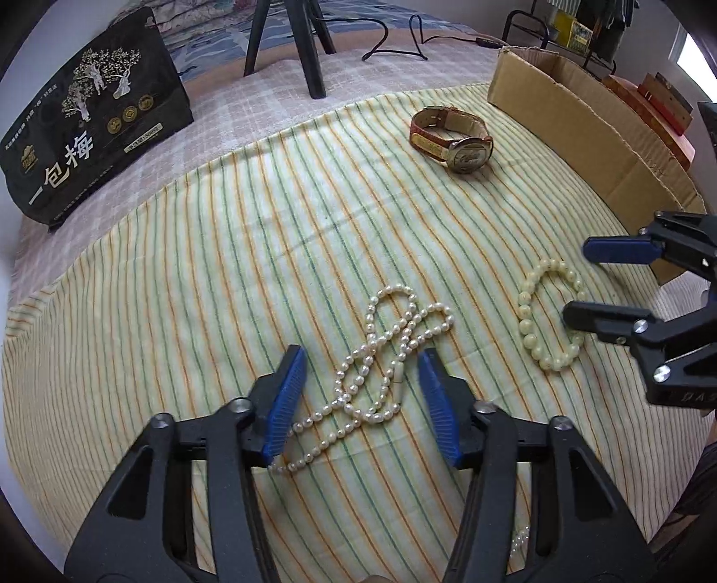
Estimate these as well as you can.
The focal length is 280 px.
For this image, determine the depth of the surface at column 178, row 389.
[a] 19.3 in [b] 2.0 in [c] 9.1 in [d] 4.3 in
[d]
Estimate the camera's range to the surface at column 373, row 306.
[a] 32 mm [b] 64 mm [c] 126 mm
[c]
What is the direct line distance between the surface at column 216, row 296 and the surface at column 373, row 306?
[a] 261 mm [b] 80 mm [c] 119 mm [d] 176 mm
[b]
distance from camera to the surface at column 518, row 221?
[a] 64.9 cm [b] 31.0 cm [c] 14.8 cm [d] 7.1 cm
[c]
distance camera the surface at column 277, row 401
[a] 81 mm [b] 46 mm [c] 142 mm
[a]
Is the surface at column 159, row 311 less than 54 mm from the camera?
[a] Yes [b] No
[b]
